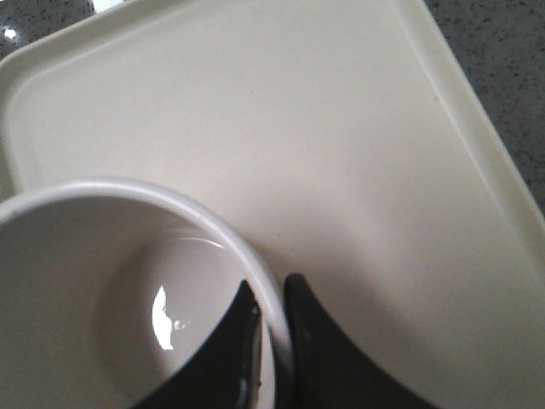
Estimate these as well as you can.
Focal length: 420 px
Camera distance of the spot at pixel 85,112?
~21.8 centimetres

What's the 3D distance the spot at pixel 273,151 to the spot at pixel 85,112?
~10.1 centimetres

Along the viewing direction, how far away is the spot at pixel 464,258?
~18.1 centimetres

